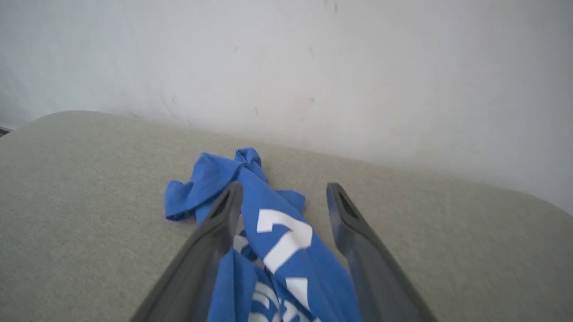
**please estimate depth for the spot at [511, 254]
(Unit: cm)**
24.1 centimetres.

**What's the range from the camera to the shirt located at [251, 179], in cm?**
26.1 centimetres.

**how far away is the spot at [451, 264] from the shirt located at [251, 179]
(Unit: cm)**
23.6 centimetres.

**From where this photo was taken, how far away is the spot at [172, 68], in cm?**
49.2 centimetres.

**Determine whether the spot at [451, 264] is positioned at a distance of less than 10 centimetres from the camera. Answer yes or no.**
No.

